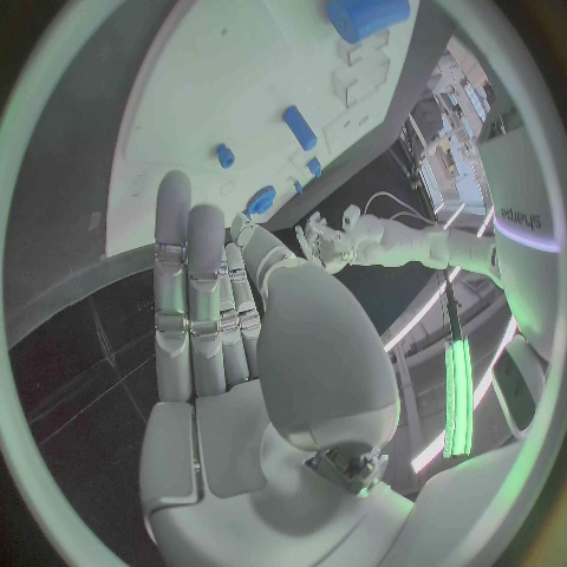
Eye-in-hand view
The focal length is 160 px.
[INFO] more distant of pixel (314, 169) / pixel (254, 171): pixel (314, 169)
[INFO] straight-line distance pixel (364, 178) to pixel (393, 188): 15.8 cm
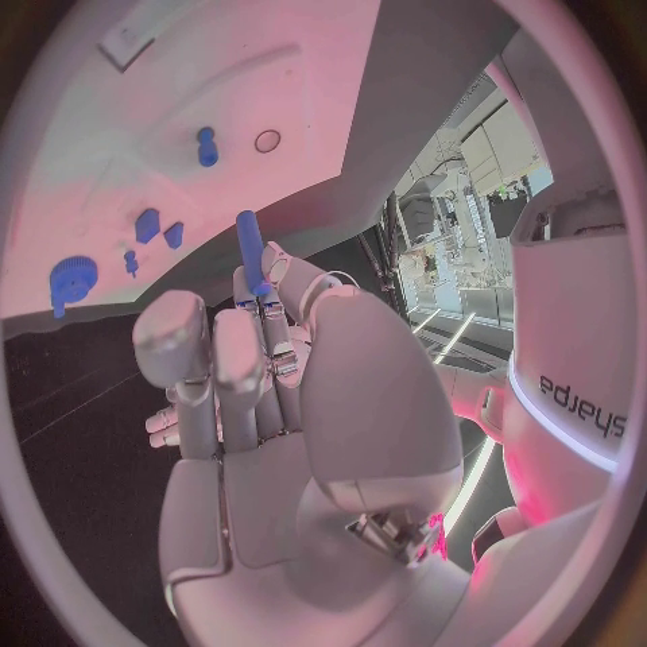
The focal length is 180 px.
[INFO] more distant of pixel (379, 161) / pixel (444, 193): pixel (444, 193)
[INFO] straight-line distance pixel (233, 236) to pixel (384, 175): 27.1 cm
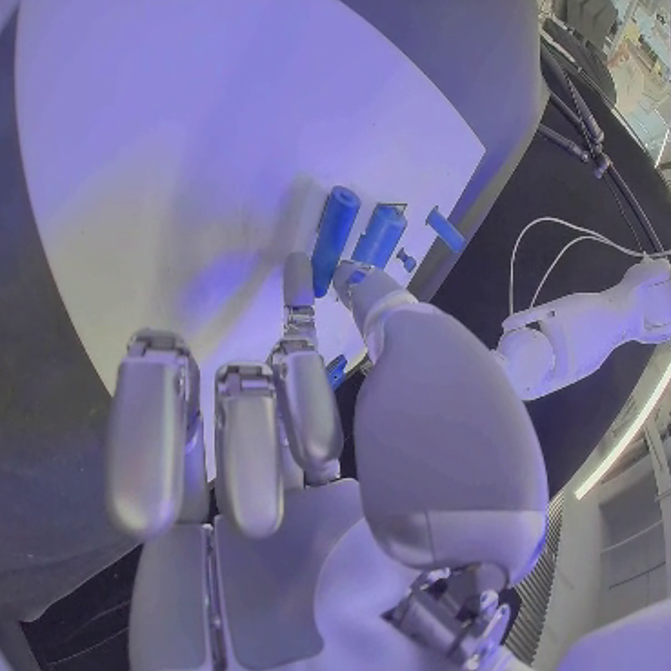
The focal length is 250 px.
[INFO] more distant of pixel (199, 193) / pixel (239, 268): pixel (239, 268)
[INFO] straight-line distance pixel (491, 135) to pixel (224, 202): 34.1 cm
